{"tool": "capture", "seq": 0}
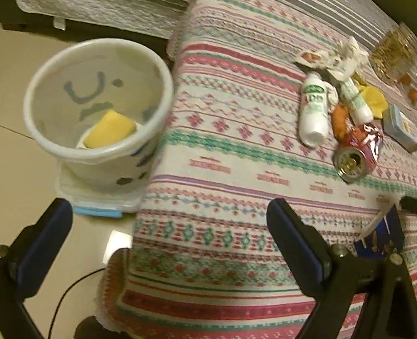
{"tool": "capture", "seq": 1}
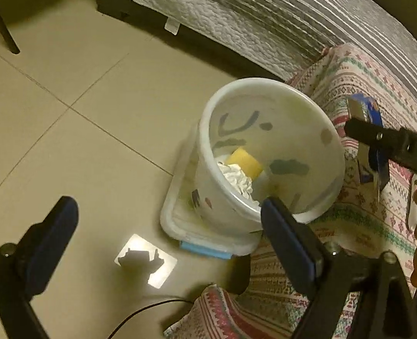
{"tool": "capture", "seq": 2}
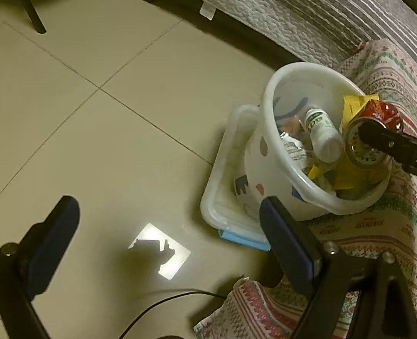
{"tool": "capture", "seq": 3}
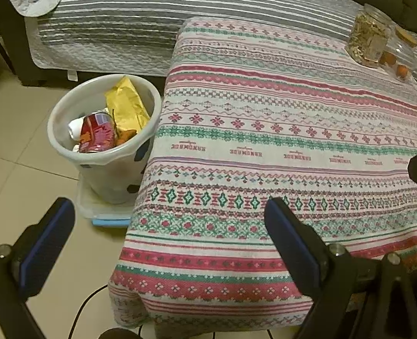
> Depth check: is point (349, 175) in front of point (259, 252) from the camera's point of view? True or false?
false
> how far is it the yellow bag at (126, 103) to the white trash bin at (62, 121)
11.8cm
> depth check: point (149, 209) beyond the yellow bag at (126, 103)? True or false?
false
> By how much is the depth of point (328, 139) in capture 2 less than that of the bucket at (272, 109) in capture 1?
8.9cm
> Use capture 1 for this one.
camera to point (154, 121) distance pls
56.6cm
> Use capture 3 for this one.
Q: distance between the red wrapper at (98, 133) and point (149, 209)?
16.7cm
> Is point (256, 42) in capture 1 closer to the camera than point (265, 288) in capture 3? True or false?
false
